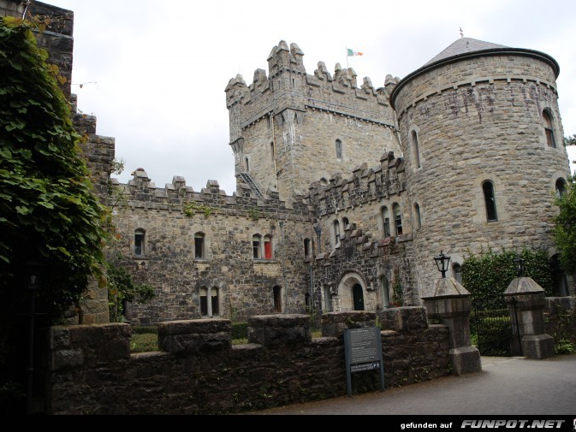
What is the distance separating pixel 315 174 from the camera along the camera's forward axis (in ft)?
114

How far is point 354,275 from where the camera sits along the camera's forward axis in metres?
25.1

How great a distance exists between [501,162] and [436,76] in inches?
161

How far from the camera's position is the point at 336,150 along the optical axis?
119ft

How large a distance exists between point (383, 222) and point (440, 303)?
48.4 feet

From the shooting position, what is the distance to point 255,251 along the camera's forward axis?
27824mm

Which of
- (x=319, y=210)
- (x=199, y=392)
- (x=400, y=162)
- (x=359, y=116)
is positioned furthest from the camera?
(x=359, y=116)

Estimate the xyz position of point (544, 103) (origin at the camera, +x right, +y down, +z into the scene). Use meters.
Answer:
(9.65, -4.21, 19.33)

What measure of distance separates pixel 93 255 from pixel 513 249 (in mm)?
14887

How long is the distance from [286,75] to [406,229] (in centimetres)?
1611

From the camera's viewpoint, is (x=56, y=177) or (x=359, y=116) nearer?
(x=56, y=177)

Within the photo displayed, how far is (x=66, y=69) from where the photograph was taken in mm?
9076

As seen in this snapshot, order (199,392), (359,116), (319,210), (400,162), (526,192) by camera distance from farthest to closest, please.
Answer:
(359,116), (319,210), (400,162), (526,192), (199,392)

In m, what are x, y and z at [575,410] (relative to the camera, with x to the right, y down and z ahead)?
(3.82, 2.58, 6.83)

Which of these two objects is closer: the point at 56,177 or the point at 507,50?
the point at 56,177

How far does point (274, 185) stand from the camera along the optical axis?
117ft

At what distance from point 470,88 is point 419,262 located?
6.88 metres

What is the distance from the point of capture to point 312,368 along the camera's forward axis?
27.0ft

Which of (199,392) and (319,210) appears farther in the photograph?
(319,210)

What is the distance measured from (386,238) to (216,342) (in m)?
16.9

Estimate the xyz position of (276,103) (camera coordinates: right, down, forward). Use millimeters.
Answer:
(-765, -7744, 35024)

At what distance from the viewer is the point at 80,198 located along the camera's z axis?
7054 millimetres

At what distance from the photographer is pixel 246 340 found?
1829cm
